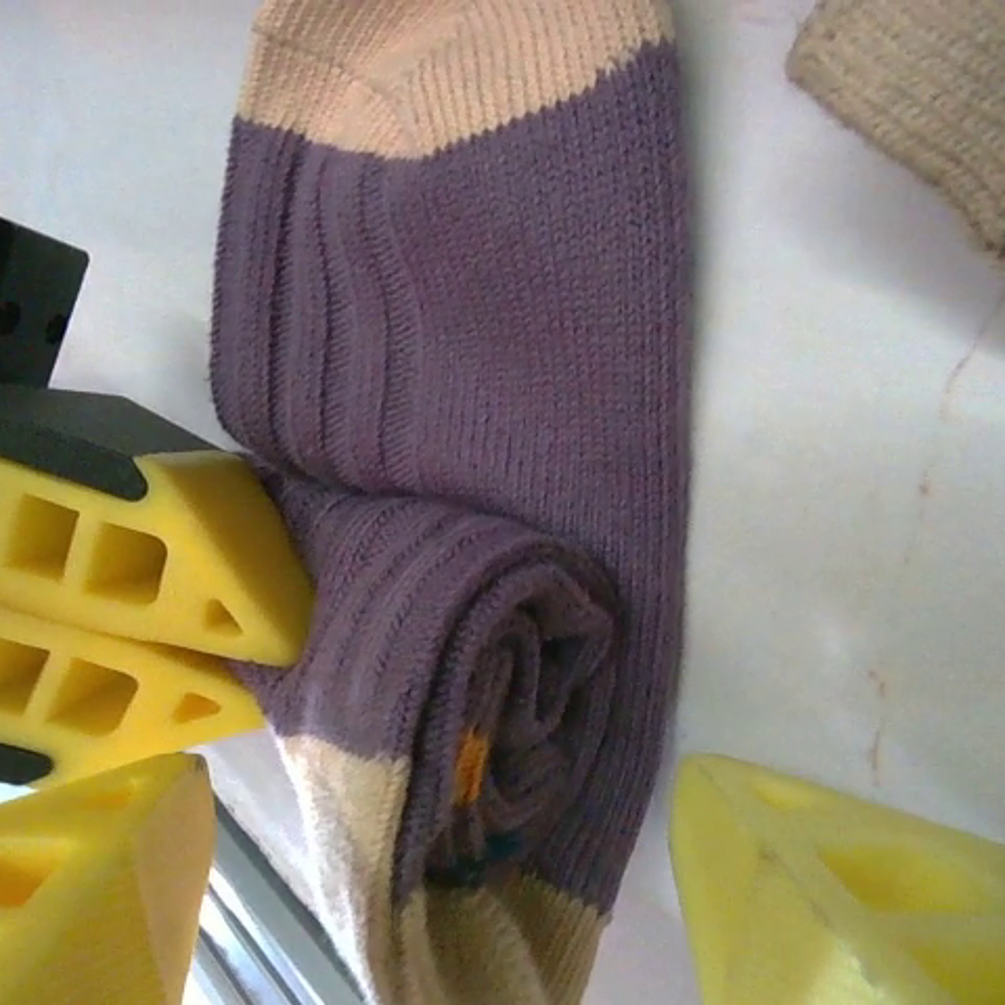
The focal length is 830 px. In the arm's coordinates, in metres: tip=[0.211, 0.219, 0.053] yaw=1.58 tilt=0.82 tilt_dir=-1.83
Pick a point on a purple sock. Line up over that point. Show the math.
Purple sock: at (455, 377)
Where the gripper would land: (488, 770)
Offset right in the image ≈ -0.033 m
Offset up in the image ≈ 0.042 m
Image right, in the arm's axes = (cos(yaw), sin(yaw)) = (cos(1.58), sin(1.58)) = (-0.009, 1.000)
Image up, in the arm's axes = (-sin(yaw), cos(yaw)) = (-1.000, -0.009)
Move = offset right × image right + offset up × image up = -0.033 × (-0.009, 1.000) + 0.042 × (-1.000, -0.009) = (-0.042, -0.033) m
Target = tip + move = (0.211, 0.219) + (-0.042, -0.033) = (0.169, 0.186) m
Length of the move = √((-0.042)² + (-0.033)²) = 0.053 m
Lined up to begin with (within 0.02 m)? 0.053 ≥ 0.02, so no
